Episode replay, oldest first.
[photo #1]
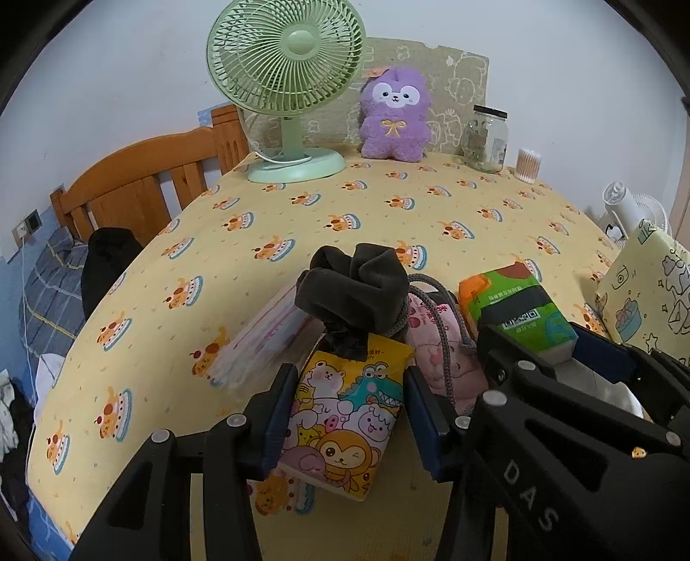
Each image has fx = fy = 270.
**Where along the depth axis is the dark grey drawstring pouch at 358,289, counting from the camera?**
10.9 centimetres

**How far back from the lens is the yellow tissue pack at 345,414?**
9.9 centimetres

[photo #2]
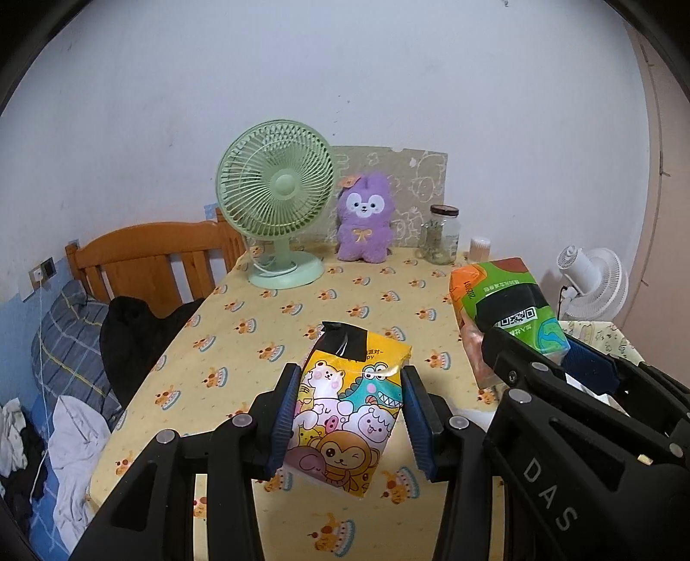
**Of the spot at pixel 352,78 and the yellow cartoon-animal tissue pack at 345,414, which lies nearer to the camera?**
the yellow cartoon-animal tissue pack at 345,414

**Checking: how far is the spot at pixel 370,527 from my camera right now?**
16.4 centimetres

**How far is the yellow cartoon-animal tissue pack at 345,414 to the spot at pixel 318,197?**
43.2 centimetres

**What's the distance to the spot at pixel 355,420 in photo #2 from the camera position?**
9.8 centimetres

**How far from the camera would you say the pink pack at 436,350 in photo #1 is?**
13.7 centimetres

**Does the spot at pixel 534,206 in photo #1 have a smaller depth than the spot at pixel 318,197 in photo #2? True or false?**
true

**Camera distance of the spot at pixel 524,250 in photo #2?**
72.4 centimetres

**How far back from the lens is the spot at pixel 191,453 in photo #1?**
6.0 centimetres

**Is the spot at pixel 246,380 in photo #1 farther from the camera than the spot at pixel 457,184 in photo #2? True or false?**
false

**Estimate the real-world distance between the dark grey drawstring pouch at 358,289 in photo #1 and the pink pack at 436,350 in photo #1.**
6.0 centimetres

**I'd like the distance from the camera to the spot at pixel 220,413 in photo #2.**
26.7 centimetres

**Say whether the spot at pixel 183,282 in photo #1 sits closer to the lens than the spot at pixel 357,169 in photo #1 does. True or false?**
true

